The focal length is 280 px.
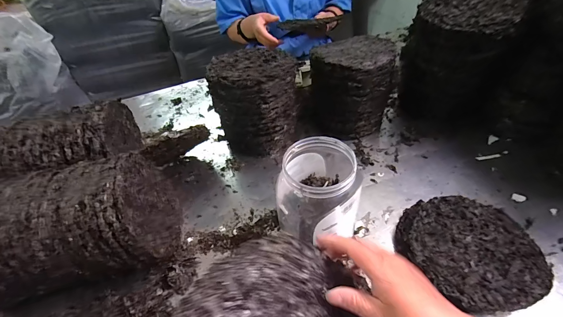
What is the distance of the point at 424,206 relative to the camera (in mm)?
532

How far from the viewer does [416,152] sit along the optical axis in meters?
0.702

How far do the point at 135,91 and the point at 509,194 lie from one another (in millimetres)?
2187

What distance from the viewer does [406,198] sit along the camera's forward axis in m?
0.601

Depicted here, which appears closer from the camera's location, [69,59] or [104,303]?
[104,303]

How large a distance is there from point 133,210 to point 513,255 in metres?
0.630

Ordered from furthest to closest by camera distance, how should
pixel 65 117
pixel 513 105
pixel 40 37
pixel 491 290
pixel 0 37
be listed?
1. pixel 0 37
2. pixel 40 37
3. pixel 513 105
4. pixel 65 117
5. pixel 491 290

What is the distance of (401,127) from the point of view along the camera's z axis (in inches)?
30.73

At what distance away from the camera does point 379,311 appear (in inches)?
9.96

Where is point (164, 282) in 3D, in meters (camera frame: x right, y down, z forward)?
(-0.215, 0.227, 0.510)

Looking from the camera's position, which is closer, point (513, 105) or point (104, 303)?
point (104, 303)

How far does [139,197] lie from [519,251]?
649 millimetres

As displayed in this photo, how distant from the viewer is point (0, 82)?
1531mm

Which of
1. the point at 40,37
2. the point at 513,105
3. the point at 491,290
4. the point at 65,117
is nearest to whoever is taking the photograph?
the point at 491,290

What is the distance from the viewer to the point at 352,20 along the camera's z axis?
75.68 inches

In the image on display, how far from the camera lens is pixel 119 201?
43.8 cm

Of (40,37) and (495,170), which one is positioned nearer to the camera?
(495,170)

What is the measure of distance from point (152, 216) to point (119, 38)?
1.742 metres

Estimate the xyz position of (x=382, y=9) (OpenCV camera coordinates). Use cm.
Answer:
(64.9, -95.5, 178.0)

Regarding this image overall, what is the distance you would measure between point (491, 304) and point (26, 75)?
2.040m

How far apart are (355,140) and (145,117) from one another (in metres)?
0.686

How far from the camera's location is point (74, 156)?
556 mm

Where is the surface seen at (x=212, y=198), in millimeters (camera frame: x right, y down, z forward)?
(-164, 95, 661)
